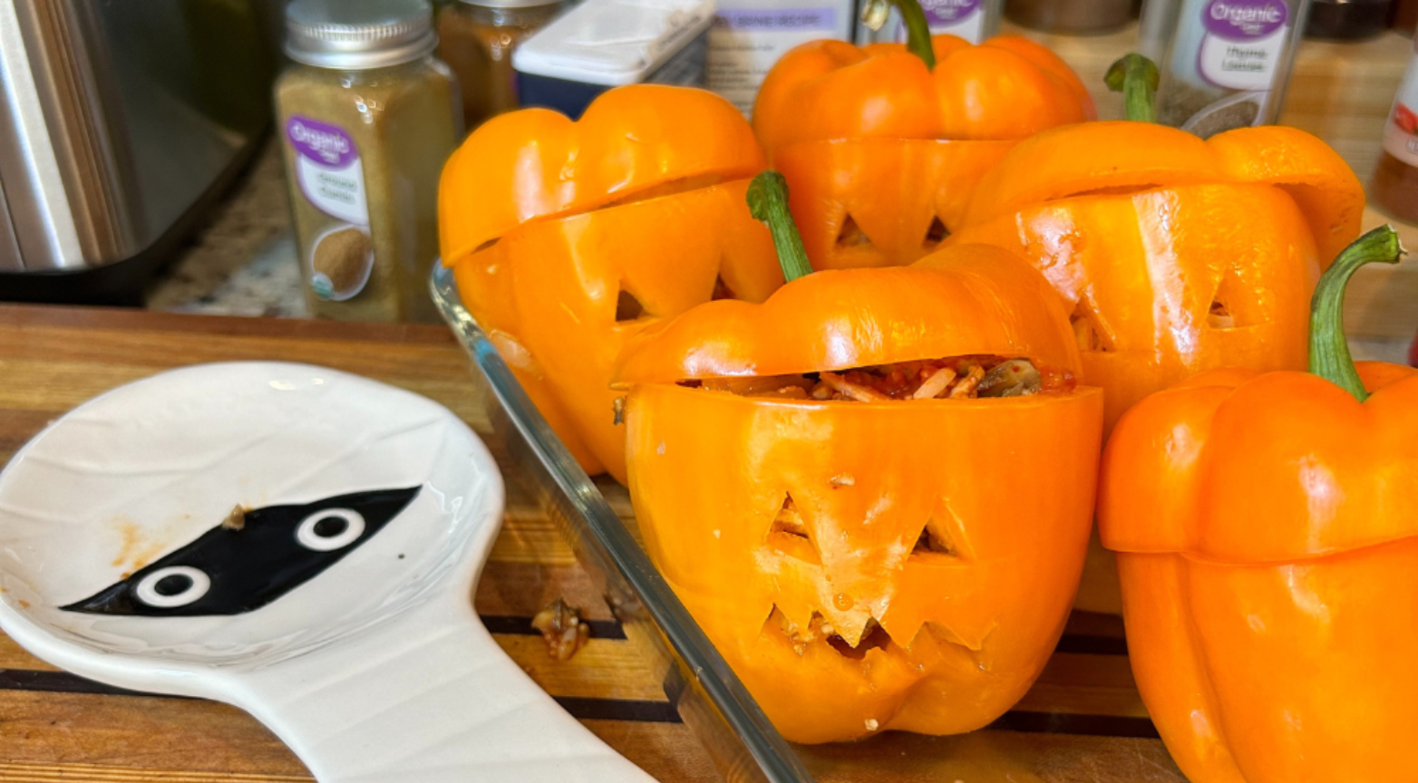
In the real world, the longest dimension of the carved jagged mouth at pixel column 868, row 637 is about 0.04 m.
The width across the carved orange bell pepper at pixel column 869, row 486 works out to 0.09 m.
Straight-line distance, the green pepper stem at pixel column 1333, row 308 to the carved jagged mouth at pixel column 868, row 637: 0.11 m.
Measured from the camera, the carved orange bell pepper at pixel column 869, row 486 is 0.28 m away.
